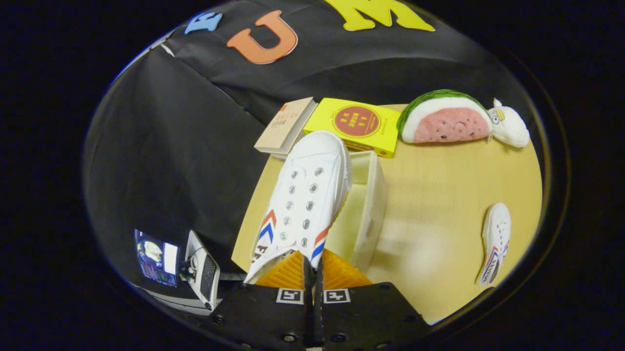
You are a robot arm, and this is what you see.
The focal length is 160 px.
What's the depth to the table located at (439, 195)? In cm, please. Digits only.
28.2

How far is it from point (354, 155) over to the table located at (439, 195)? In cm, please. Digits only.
24.1

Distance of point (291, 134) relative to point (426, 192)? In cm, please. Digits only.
42.0

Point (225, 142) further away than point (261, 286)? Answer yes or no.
Yes

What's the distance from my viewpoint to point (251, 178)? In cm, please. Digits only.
91.5

